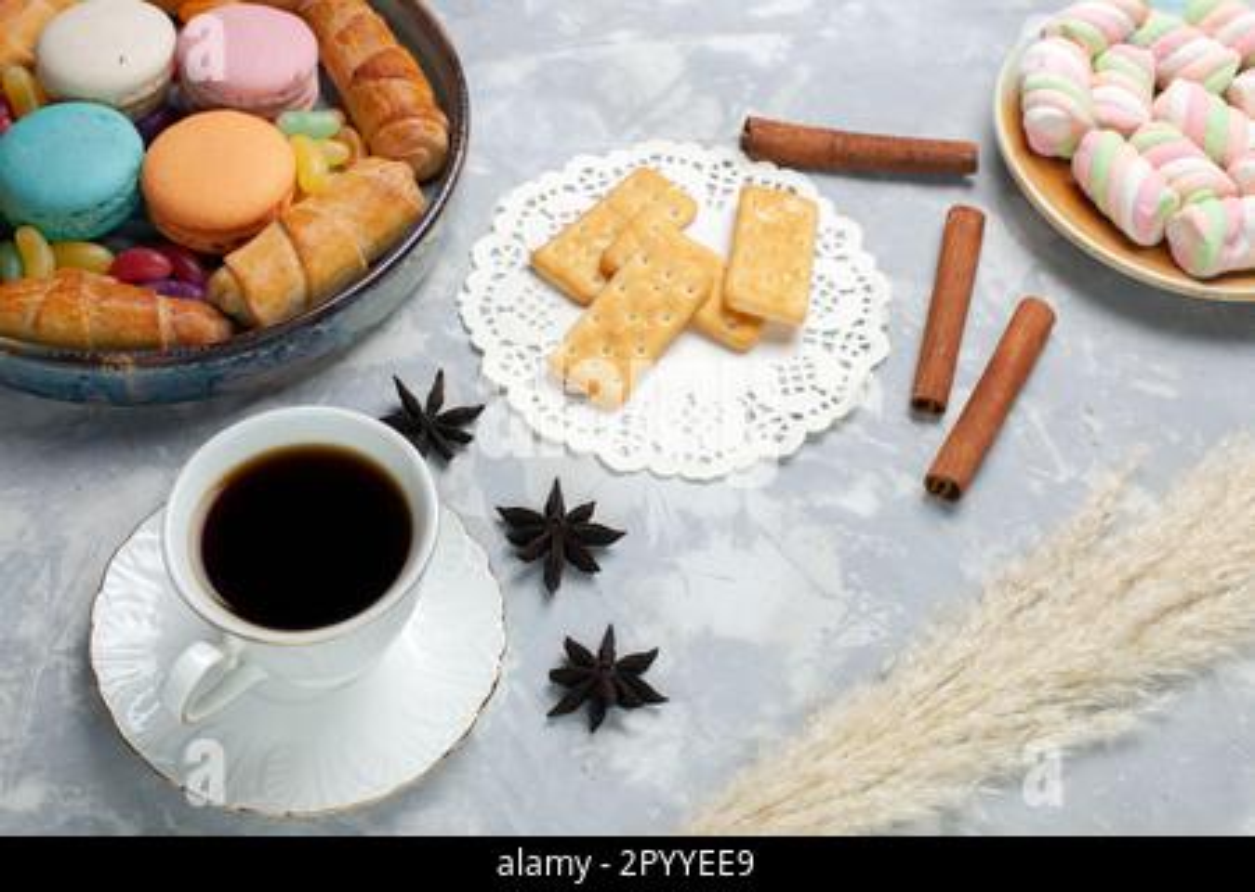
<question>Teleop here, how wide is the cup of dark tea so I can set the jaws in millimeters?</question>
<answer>about 81 mm</answer>
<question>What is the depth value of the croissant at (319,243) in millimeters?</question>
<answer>about 832 mm</answer>
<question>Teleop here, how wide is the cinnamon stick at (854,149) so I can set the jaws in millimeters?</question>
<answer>about 13 mm</answer>
